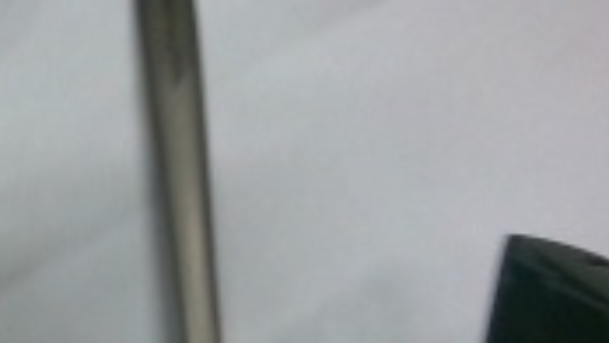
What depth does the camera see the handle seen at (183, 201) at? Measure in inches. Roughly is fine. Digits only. 6
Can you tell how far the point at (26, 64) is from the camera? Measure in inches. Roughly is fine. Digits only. 6
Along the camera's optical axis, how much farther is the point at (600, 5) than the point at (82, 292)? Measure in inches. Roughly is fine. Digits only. 3
